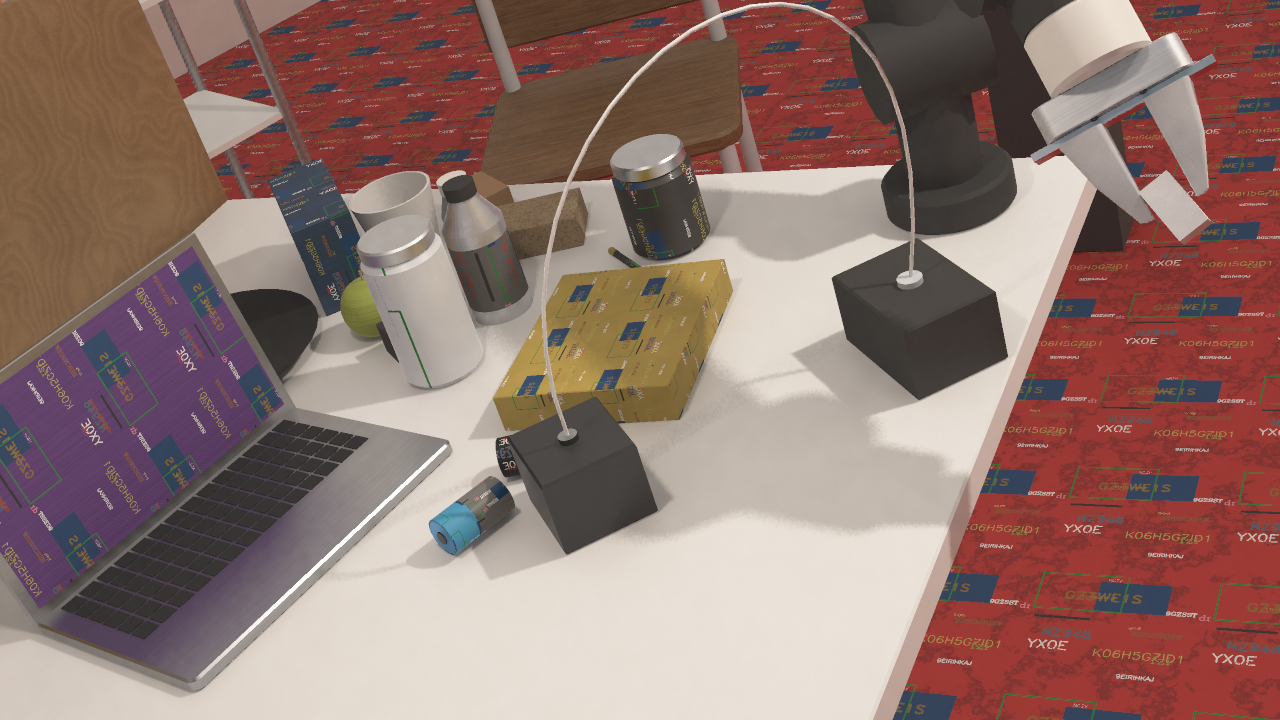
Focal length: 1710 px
<question>Let me know the depth of the block at pixel [1175, 207].</question>
<answer>Roughly 1.07 meters.</answer>
<question>More than 0.67 meters between the camera and the box at pixel [619, 343]? Write 1 for yes and 0 for no.</question>
<answer>1</answer>
<question>Guess how far the jar at pixel [419, 301] is from the lens.</question>
<answer>1.49 meters.</answer>
<question>How far is the jar at pixel [419, 301] from the box at pixel [619, 343]?</question>
<answer>Approximately 0.18 meters.</answer>
